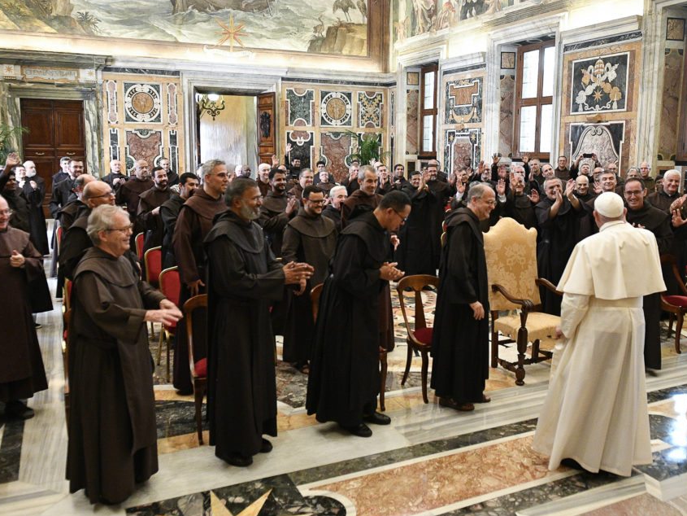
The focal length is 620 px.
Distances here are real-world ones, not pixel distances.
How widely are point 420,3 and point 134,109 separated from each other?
25.9 feet

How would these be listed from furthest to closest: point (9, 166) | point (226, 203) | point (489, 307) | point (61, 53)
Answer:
point (61, 53) > point (9, 166) > point (489, 307) > point (226, 203)

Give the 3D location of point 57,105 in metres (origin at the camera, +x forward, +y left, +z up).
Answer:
(15.03, 7.07, 3.76)

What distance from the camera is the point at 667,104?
1054cm

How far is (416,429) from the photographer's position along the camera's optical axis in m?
4.58

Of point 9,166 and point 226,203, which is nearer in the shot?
point 226,203

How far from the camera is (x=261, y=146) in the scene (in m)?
16.7

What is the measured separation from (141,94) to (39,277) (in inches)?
452

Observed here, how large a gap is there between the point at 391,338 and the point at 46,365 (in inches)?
133

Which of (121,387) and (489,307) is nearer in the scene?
(121,387)

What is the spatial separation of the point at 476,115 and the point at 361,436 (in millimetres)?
11437

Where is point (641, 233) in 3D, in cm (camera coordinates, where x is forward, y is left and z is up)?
(382, -183, 15)

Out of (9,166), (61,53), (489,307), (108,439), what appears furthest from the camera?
(61,53)

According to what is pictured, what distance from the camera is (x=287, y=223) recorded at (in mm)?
6541

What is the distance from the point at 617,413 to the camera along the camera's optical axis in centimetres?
382

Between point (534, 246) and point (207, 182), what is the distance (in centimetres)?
310

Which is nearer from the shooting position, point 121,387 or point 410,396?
point 121,387

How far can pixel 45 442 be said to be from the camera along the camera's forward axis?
4.31 m

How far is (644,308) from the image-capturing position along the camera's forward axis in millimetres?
5854

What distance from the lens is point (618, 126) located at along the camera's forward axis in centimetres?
1108

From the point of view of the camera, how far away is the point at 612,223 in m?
3.82

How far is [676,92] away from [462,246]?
806cm

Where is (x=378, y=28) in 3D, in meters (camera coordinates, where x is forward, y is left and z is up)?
(17.75, -1.01, 6.64)
